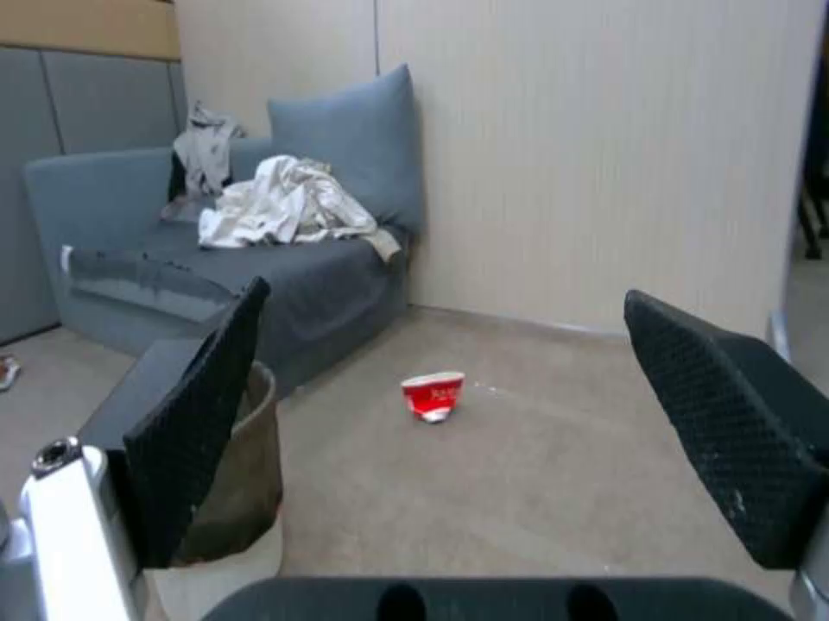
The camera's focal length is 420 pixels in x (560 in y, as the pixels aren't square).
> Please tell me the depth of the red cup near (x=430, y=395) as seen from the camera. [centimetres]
104.1
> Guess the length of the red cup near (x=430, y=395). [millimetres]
134
